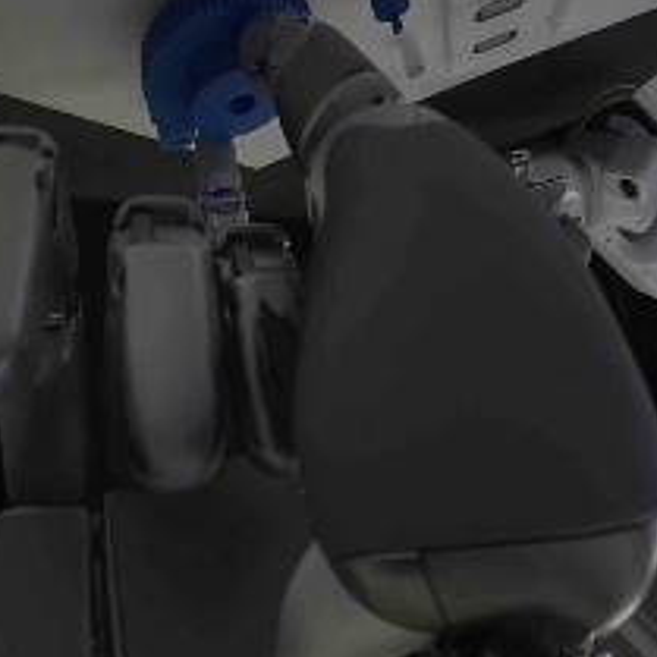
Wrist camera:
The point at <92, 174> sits 0.239 metres from the camera.
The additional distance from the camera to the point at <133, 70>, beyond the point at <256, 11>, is 0.026 metres.
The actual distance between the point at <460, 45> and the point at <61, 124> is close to 0.202 metres.
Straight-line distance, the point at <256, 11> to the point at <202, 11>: 0.018 metres.
